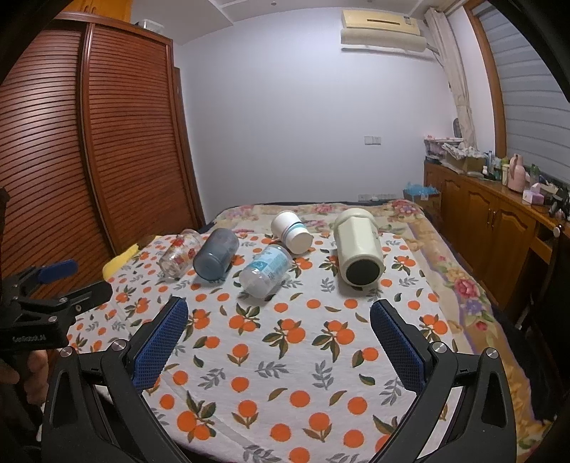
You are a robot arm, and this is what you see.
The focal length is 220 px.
Q1. Please report the distance between the lens and the spot at pixel (232, 170). In metres, please. Format: JSON
A1. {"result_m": 2.31}

Q2. Looking at this photo, would you say the spot at pixel (454, 277) is nearer to the camera than the spot at pixel (407, 278)? Format: JSON
A2. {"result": false}

Q3. What's the distance to the spot at pixel (386, 89) from the camera position in metres? Format: JSON
A3. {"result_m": 1.62}

Q4. What's the depth of the spot at pixel (222, 144) in this frame in metres? Format: JSON
A4. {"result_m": 2.19}

Q5. How far away does the spot at pixel (333, 190) sit from the point where this was shot in metres? Format: JSON
A5. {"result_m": 2.22}

